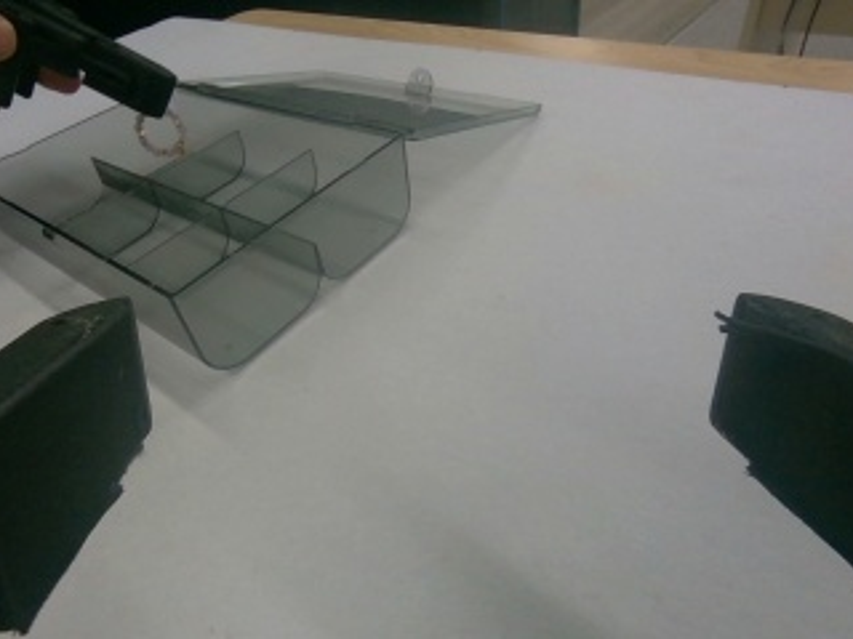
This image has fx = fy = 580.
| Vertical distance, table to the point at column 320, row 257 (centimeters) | 1.9 |
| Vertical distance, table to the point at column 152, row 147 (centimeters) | 1.7 |
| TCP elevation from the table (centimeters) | 7.1 |
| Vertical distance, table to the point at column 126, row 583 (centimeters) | 0.0 |
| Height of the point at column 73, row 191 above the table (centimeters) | 1.5 |
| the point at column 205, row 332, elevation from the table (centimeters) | 2.4 |
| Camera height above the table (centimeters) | 15.2 |
